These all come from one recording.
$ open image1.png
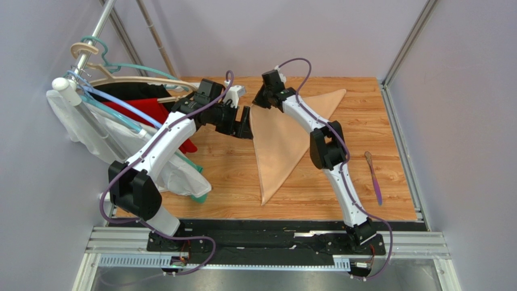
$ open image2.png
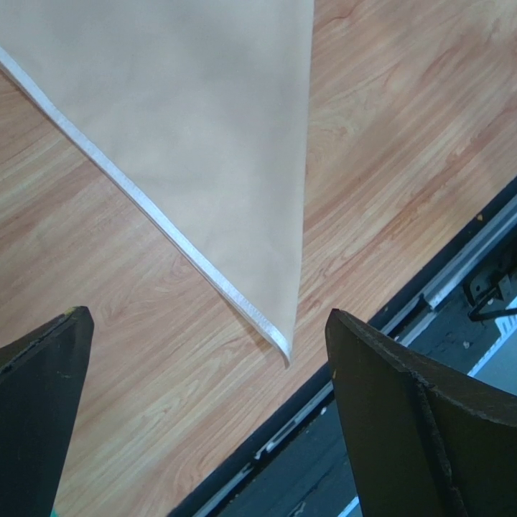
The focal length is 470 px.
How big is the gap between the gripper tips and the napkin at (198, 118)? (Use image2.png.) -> ~0.226 m
